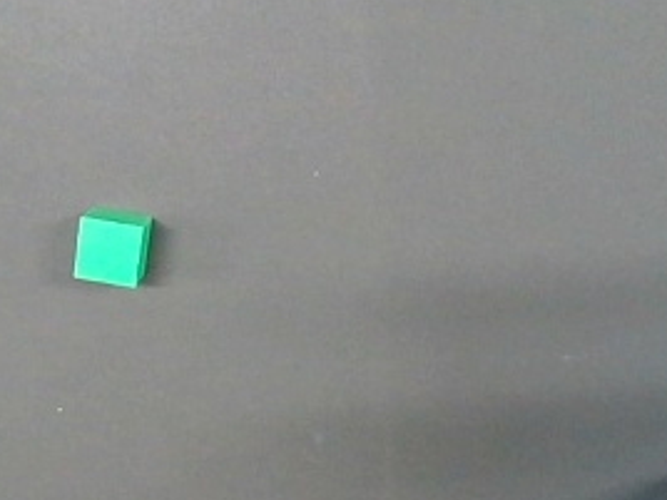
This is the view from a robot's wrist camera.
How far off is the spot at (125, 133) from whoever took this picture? 0.549 m
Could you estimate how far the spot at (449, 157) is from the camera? 0.559 m
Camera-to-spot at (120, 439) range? 0.583 m
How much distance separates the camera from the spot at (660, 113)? 0.560 m
